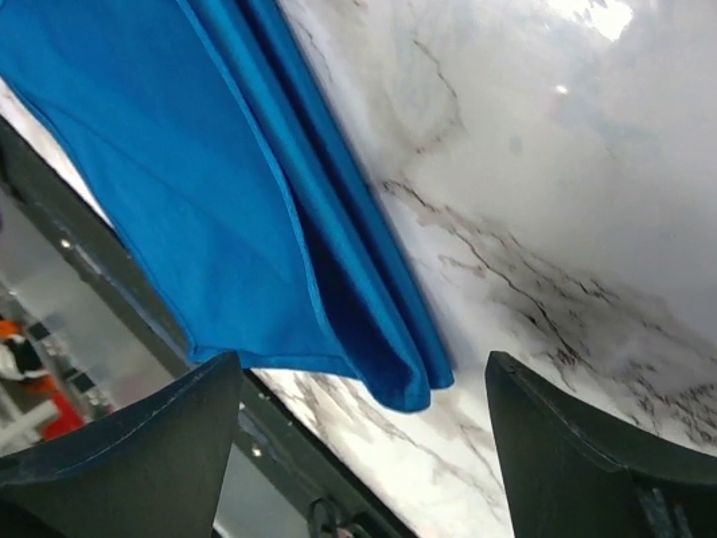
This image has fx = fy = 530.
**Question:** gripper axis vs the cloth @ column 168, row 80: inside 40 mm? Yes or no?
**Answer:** No

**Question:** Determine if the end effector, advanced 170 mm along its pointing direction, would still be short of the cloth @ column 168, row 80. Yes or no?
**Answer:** No

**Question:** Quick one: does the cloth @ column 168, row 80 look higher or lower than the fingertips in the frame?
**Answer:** Higher

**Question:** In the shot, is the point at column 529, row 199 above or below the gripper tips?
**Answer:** Above

